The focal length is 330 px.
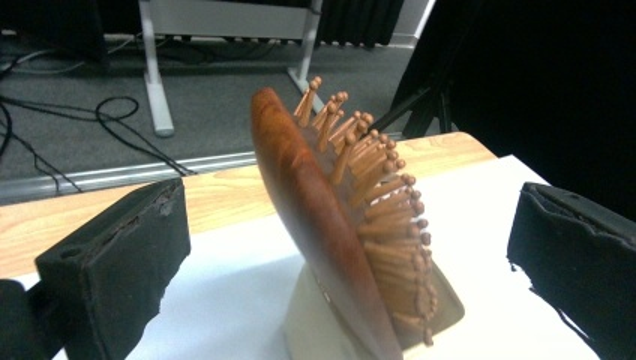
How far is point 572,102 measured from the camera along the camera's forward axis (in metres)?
1.036

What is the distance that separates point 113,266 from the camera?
60 mm

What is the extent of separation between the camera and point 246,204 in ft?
1.199

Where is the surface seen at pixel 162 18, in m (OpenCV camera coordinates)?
(-0.638, -0.669, 1.338)

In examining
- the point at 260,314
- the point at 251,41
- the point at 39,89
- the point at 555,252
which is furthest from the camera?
the point at 251,41

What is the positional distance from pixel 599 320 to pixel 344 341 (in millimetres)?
119

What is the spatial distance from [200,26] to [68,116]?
2.125 ft

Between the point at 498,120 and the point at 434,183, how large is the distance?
101.2 cm

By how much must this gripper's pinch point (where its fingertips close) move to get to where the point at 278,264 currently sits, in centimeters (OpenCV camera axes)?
(-4.6, 7.3, 19.0)

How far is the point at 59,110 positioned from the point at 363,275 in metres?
1.577

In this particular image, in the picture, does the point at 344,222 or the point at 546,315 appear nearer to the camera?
the point at 344,222

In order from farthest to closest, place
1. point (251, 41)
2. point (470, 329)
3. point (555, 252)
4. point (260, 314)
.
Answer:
point (251, 41)
point (470, 329)
point (260, 314)
point (555, 252)

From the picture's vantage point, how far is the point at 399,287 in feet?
0.331

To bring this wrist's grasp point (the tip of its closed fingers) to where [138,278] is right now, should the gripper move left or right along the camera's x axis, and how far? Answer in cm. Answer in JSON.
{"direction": "left", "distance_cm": 4.8}

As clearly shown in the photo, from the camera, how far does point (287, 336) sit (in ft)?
0.810

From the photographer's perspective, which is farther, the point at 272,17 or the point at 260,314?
the point at 272,17

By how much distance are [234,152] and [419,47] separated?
868 millimetres

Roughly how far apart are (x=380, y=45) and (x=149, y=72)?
169.1 cm

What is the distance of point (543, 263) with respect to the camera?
0.253ft

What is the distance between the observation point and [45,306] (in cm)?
5.4

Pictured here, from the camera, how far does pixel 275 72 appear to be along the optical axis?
1.816 metres

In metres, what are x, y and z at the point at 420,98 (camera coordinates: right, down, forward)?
(0.463, -0.361, 1.438)

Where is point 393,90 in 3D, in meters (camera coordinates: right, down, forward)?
(0.472, -0.542, 1.979)

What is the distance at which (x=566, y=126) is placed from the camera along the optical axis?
106.0 centimetres

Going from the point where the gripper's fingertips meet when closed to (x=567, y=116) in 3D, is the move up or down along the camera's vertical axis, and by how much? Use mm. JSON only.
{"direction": "up", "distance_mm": 214}

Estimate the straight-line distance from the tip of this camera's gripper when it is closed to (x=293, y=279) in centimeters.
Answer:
20.5

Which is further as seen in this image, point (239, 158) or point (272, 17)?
point (272, 17)
